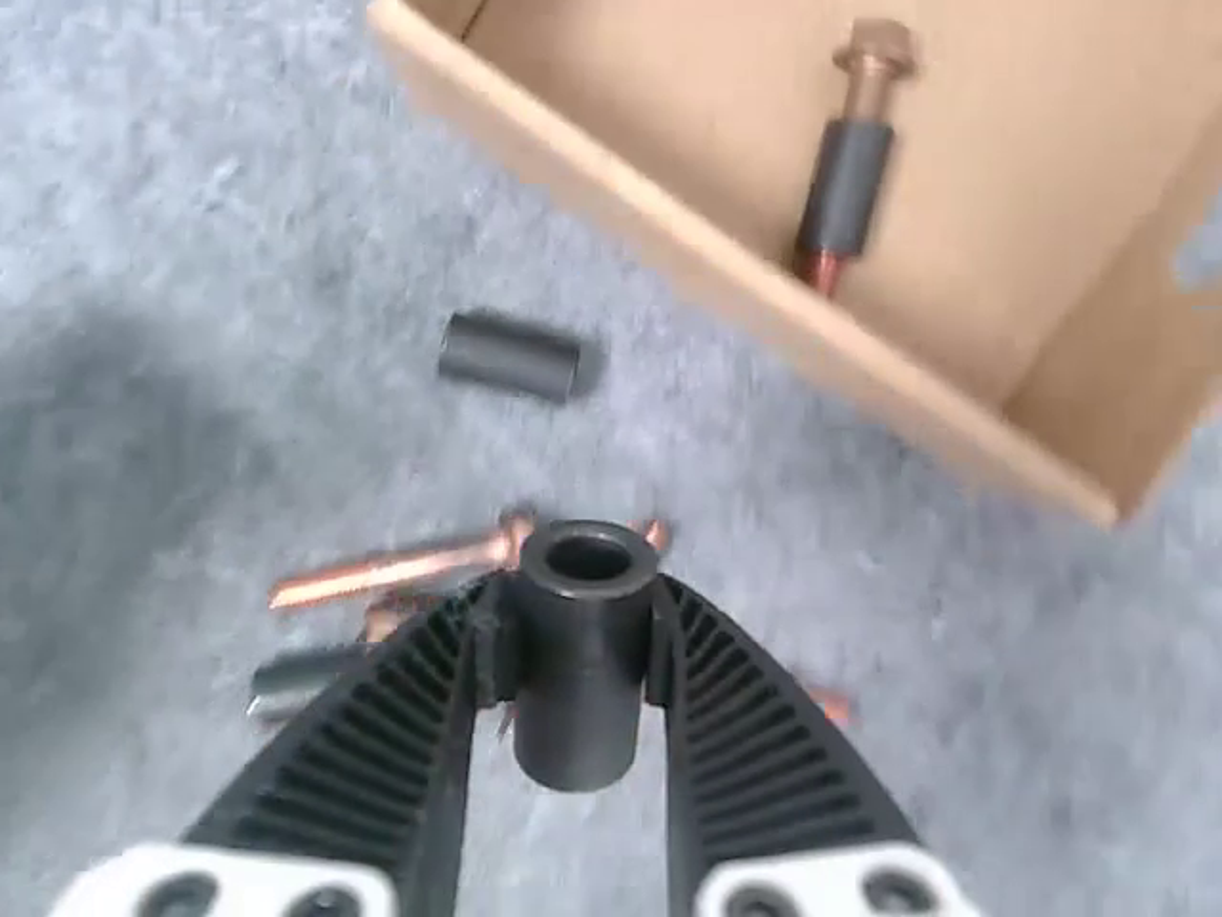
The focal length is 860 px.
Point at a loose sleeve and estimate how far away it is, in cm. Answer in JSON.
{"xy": [510, 356], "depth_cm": 22.0}
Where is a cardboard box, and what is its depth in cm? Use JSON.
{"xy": [726, 268], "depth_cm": 17.1}
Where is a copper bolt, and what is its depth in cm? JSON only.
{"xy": [384, 570], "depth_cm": 23.1}
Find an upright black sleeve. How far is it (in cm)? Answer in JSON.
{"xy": [577, 677], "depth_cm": 11.7}
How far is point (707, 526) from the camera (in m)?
0.248
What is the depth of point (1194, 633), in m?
0.269
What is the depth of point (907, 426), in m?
0.225
